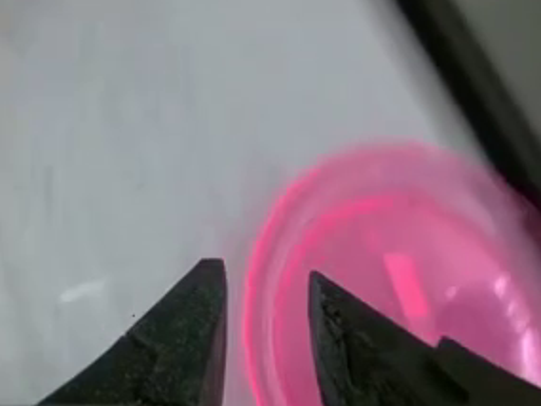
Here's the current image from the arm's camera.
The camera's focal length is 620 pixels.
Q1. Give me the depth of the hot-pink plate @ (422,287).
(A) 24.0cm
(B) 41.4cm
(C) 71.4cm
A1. A

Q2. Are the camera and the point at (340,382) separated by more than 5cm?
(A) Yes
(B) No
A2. A

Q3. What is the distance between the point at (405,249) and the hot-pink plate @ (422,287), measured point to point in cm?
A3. 1.5cm.

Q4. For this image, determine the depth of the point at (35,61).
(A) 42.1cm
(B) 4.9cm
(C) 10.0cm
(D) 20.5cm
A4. D

